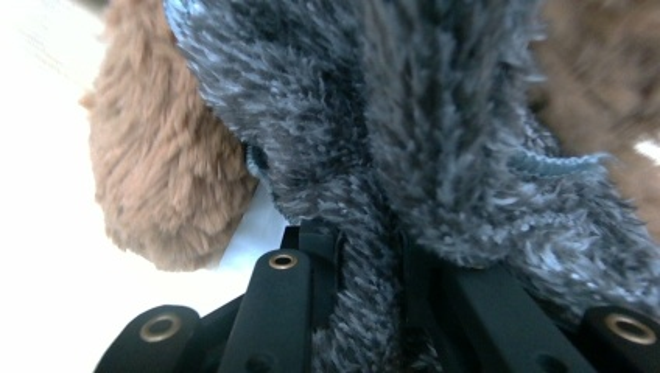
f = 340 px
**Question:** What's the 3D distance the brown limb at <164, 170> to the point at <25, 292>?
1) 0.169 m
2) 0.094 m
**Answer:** 2)

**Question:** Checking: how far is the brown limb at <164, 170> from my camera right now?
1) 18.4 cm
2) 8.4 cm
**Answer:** 2)

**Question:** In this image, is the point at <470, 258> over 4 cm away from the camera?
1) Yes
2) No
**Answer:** 1)

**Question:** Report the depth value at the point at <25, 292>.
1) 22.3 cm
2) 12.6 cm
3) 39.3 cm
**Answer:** 2)

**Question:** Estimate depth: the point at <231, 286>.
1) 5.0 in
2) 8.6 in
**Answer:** 1)

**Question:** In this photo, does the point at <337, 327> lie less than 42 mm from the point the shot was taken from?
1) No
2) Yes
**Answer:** 1)

